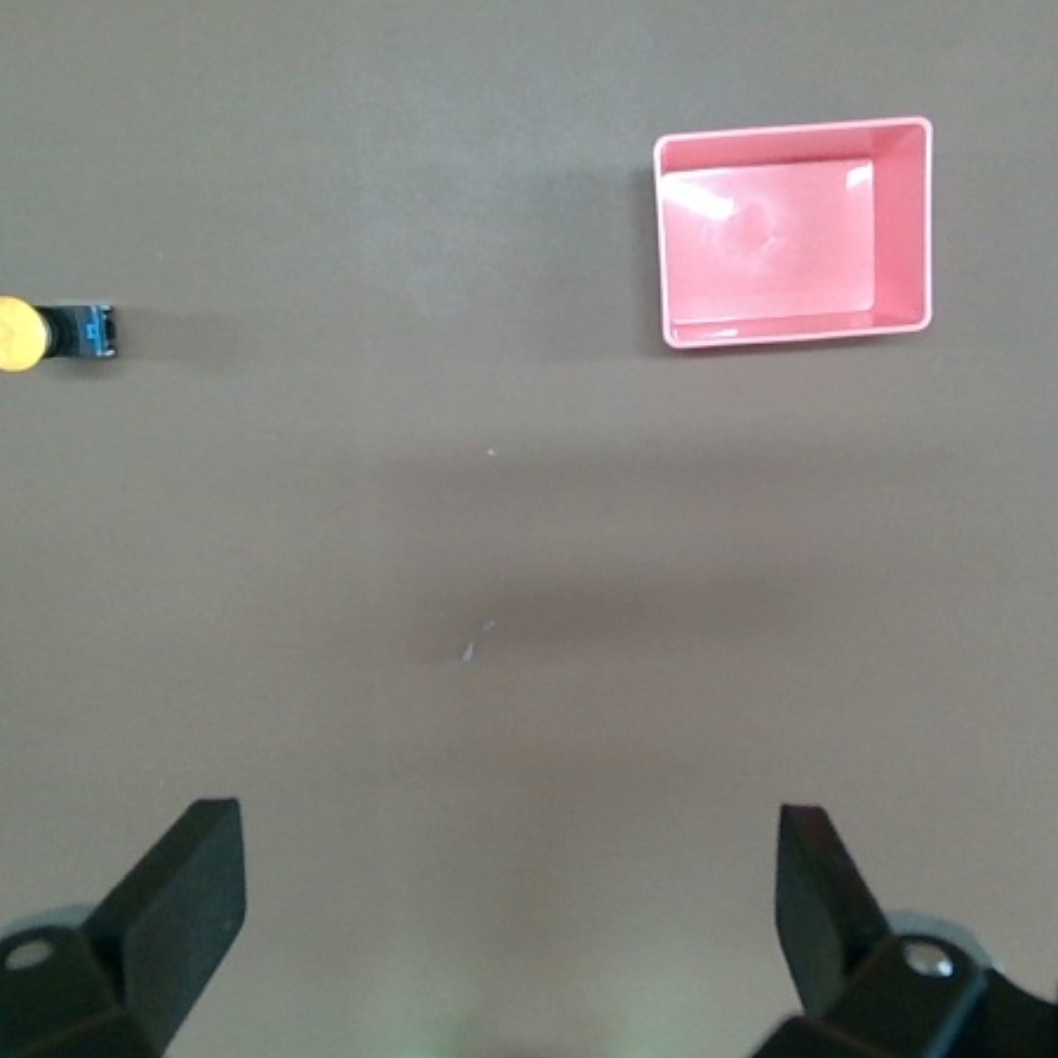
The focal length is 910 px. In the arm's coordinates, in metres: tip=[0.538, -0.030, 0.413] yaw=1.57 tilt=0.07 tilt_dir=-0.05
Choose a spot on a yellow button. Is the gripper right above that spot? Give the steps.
Yellow button: at (12, 335)
Going straight down, the gripper lands at: (557, 469)
Offset right in the image ≈ -0.283 m
Offset up in the image ≈ 0.088 m
Image right, in the arm's axes = (cos(yaw), sin(yaw)) = (cos(1.57), sin(1.57)) = (0.001, 1.000)
Image up, in the arm's axes = (-sin(yaw), cos(yaw)) = (-1.000, 0.001)
Move = offset right × image right + offset up × image up = -0.283 × (0.001, 1.000) + 0.088 × (-1.000, 0.001) = (-0.088, -0.283) m
New position = tip + move = (0.538, -0.030) + (-0.088, -0.283) = (0.450, -0.313) m
Distance to move = √((-0.088)² + (-0.283)²) = 0.296 m
Lined up (within 0.02 m)? 0.296 ≥ 0.02, so no
